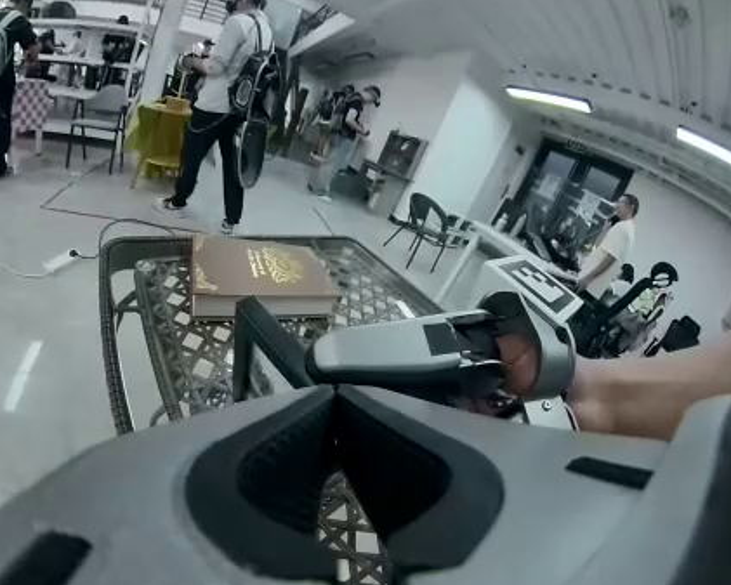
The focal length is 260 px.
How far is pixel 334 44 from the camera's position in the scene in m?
3.807

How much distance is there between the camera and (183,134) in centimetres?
151.5

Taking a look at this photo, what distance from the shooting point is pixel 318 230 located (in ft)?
7.999

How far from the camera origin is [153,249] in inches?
13.82

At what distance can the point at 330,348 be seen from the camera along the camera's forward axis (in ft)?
0.438

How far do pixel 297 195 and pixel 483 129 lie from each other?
297.1 centimetres

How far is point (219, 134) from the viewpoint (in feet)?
4.269

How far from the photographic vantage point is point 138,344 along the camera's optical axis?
0.249 m

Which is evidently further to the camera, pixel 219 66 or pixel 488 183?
pixel 488 183

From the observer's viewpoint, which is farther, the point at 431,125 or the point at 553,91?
the point at 431,125

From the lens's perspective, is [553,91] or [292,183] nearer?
[553,91]

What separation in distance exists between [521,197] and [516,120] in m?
1.379

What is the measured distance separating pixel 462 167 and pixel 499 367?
426.6cm

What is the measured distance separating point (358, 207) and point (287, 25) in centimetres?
427.9

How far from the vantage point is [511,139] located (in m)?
3.739

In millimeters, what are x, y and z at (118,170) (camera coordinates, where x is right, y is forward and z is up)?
(-2252, 1630, 1071)

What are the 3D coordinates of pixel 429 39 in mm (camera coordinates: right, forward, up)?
(1052, 2748, 3566)

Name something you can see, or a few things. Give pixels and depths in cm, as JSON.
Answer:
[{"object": "brown book", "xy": [259, 273], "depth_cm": 35.6}]
